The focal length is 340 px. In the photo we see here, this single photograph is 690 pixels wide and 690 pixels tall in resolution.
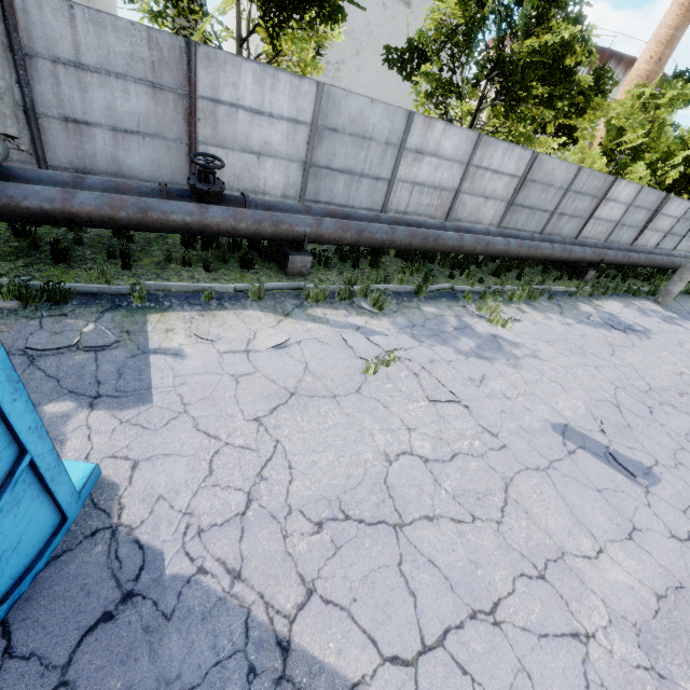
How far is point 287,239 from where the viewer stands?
740 cm

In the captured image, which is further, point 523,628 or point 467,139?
point 467,139

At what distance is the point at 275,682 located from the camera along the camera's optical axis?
2480 mm

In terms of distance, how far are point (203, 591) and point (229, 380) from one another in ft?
8.34

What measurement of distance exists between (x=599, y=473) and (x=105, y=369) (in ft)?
23.1

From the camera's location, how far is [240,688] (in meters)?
2.42

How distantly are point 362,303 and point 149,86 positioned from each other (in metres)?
6.36

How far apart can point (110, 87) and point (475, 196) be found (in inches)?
442

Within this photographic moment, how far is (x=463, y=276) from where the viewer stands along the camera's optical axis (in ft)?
34.9

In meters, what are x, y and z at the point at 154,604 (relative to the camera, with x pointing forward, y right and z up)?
(2.67, -1.47, -2.01)

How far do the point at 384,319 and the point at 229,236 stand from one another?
3.56m

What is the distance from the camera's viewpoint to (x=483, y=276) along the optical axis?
11.4 meters

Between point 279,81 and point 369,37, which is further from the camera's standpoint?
point 369,37

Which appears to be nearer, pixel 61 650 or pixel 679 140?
pixel 61 650

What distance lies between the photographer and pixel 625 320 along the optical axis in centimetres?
1121

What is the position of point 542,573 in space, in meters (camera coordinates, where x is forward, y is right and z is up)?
(3.63, 2.08, -2.40)

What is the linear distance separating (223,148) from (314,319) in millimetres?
5248

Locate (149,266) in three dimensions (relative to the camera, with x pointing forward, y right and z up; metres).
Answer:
(6.74, -3.82, 1.53)

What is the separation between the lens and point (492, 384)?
6297 mm

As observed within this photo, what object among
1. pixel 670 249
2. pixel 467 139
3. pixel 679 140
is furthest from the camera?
pixel 670 249

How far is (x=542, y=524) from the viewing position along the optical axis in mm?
4113

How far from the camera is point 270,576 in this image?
301 centimetres

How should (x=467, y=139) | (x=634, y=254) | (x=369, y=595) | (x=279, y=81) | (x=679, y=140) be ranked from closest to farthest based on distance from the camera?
(x=369, y=595) < (x=279, y=81) < (x=467, y=139) < (x=634, y=254) < (x=679, y=140)
